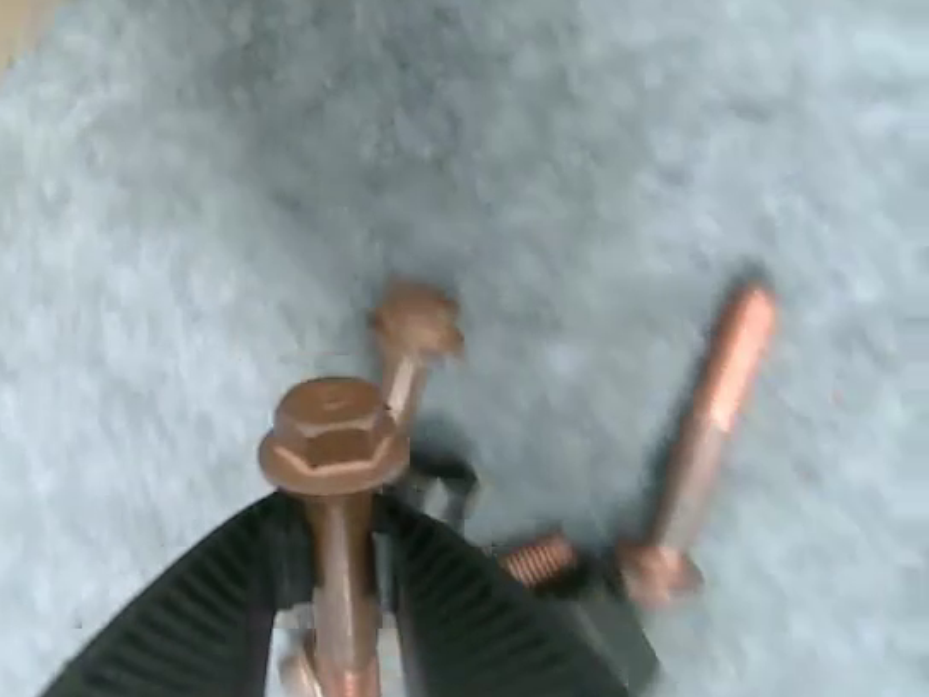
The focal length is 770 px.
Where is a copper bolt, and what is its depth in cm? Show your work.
Location: (661, 571)
Edge pixels: (647, 605), (741, 287)
Span in the image = sqrt((741 - 647)**2 + (605 - 287)**2) = 332 px
Physical span ~ 7.2 cm
Distance = focal length * physical span / span in the image = 770 * 7.2 / 332 = 16.7 cm
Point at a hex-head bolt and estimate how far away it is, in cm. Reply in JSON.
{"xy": [414, 322], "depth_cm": 14.6}
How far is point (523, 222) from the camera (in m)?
0.155
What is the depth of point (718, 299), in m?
0.160
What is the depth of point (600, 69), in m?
0.144
